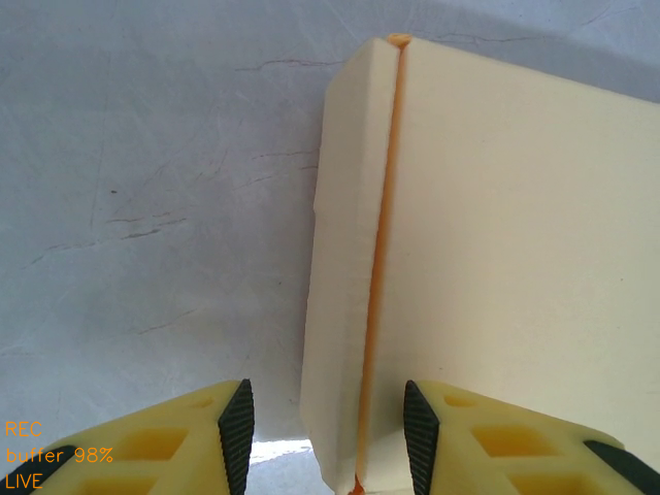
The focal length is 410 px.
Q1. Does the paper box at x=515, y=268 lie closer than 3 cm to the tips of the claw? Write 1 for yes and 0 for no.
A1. 0

